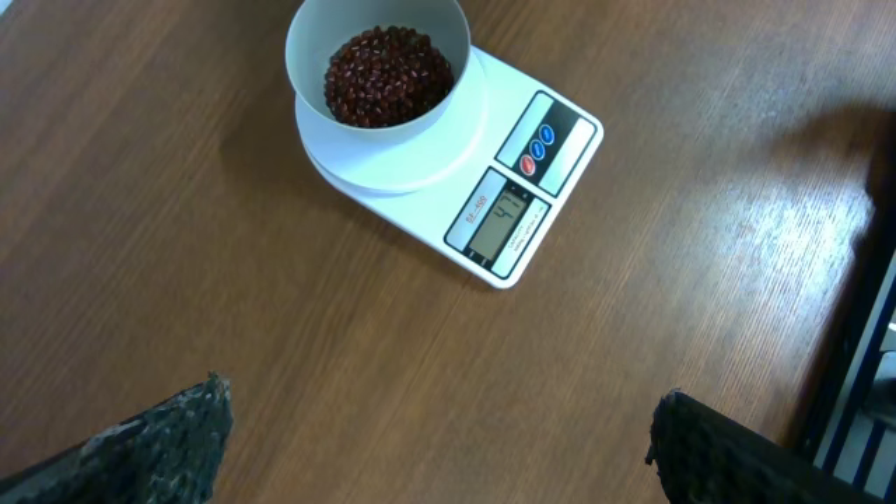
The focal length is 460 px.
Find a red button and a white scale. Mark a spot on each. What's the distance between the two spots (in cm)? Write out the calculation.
Red button: pixel (527, 163), depth ≈ 34.3 cm
White scale: pixel (471, 184), depth ≈ 33.8 cm
Difference in the image plane ≈ 4.6 cm
Depth difference = 34.3 - 33.8 = 0.5 cm
Distance = √(difference in the image plane² + depth difference²) = √(4.6² + 0.5²) = 4.6 cm
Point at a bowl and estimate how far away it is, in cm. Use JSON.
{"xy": [331, 20], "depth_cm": 32.0}
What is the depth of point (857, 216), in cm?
34.8
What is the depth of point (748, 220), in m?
0.35
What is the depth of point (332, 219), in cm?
36.1
